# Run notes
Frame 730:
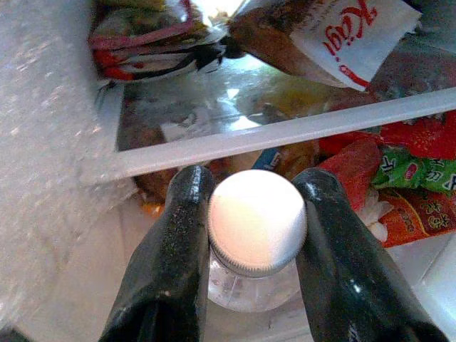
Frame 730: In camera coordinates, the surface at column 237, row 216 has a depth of 79 mm.
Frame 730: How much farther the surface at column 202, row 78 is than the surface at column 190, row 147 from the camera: 184 mm.
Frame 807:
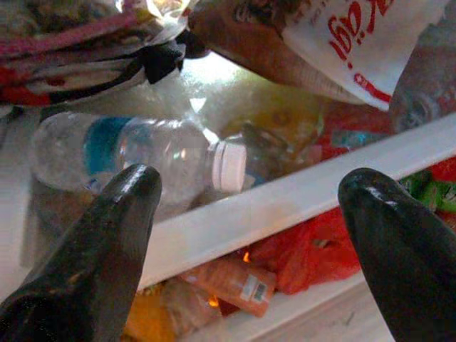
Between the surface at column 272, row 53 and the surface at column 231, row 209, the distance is 173 mm.
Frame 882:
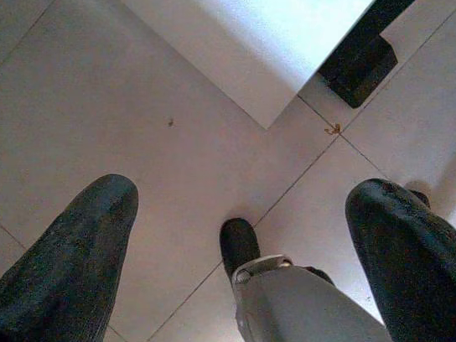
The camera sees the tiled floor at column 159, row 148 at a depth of 629 mm.
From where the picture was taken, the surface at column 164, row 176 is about 629 mm away.
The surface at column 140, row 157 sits 629 mm from the camera.
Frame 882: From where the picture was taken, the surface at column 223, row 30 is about 376 mm away.
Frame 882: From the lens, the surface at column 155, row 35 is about 638 mm away.
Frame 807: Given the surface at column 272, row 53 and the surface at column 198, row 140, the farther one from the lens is the surface at column 272, row 53.
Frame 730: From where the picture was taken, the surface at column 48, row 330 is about 205 mm away.
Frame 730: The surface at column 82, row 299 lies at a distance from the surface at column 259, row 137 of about 217 mm.
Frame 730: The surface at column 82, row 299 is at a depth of 244 mm.
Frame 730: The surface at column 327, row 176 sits 85 mm from the camera.
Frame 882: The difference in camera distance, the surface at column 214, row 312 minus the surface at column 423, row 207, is 535 mm.
